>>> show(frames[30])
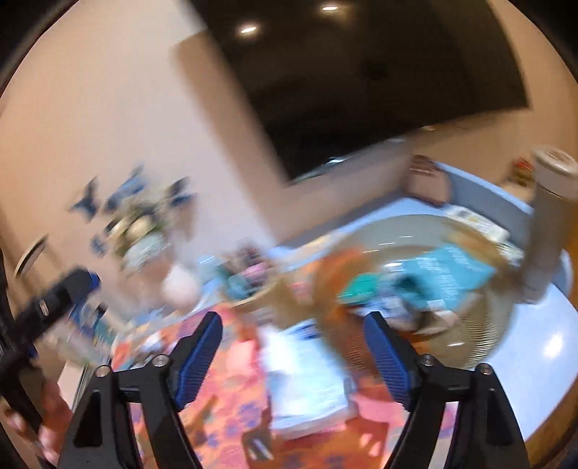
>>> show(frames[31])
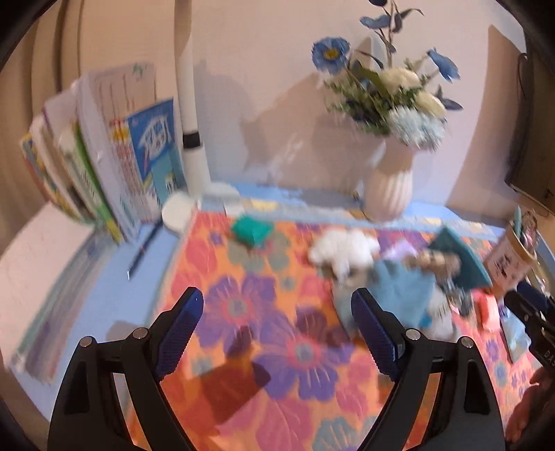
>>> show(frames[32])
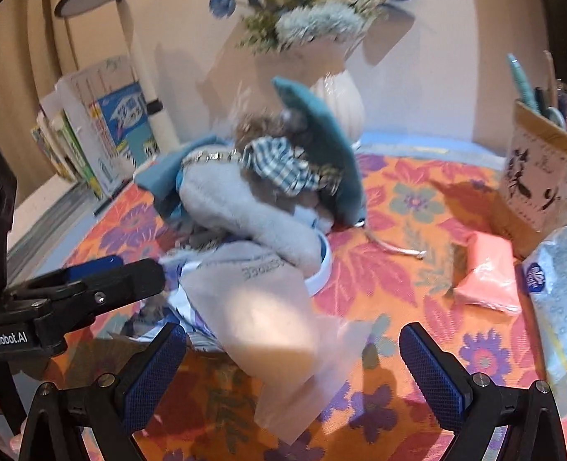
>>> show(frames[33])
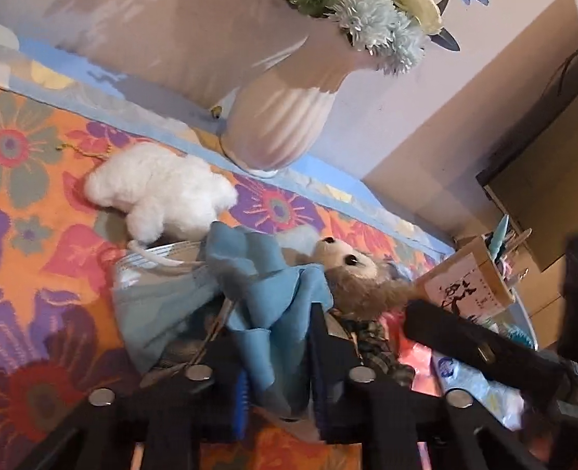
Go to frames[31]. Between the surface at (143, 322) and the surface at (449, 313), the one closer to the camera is the surface at (449, 313).
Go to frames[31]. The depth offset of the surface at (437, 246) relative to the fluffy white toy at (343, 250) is -7.4 centimetres.
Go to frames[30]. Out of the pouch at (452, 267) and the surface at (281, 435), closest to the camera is the surface at (281, 435).
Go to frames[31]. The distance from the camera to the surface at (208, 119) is 36.9 centimetres.
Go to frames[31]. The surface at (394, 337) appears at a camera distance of 6.6 centimetres.
